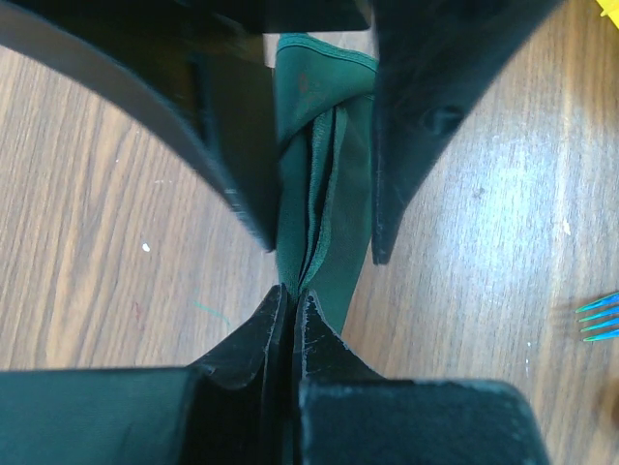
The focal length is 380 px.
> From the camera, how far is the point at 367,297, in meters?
It's roughly 0.239 m from the lens.
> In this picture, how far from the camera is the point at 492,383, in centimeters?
3.4 cm.
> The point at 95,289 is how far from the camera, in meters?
Roughly 0.267 m from the viewpoint.
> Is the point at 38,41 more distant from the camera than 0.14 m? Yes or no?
no
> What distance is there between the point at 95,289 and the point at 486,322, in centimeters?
Close to 26.4 cm.
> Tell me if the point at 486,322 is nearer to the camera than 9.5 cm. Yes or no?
no
